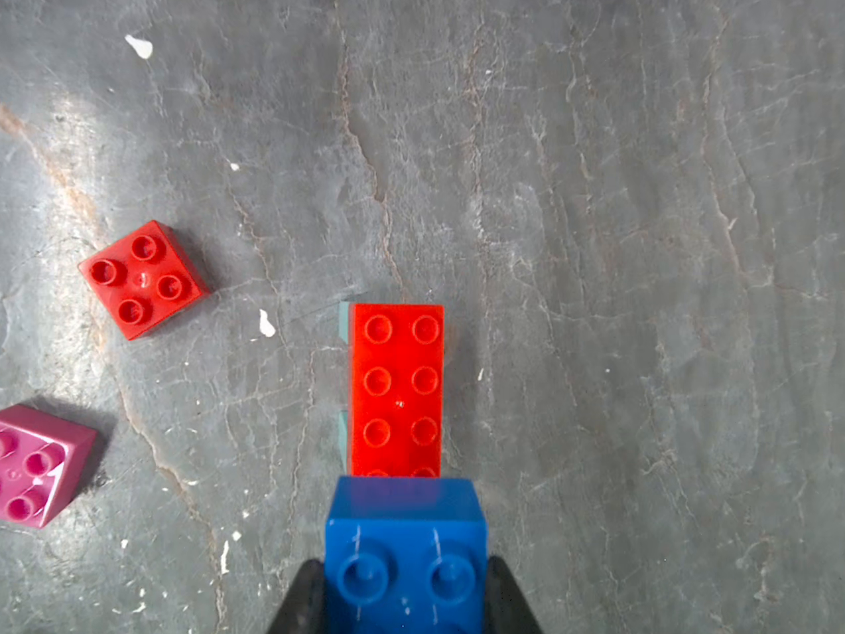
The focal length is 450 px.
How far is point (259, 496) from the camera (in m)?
0.200
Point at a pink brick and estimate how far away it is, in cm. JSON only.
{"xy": [27, 457], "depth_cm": 16.0}
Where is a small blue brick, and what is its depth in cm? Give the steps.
Position in the image: (408, 531)
Opposite edges: (327, 581), (483, 584)
Size in the image = sqrt((483 - 327)**2 + (584 - 581)**2) = 156 px
Actual size ~ 3.0 cm
Distance from the camera = focal length * actual size / size in the image = 450 * 3.0 / 156 = 8.7 cm
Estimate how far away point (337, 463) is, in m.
0.207
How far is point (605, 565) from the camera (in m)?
0.242
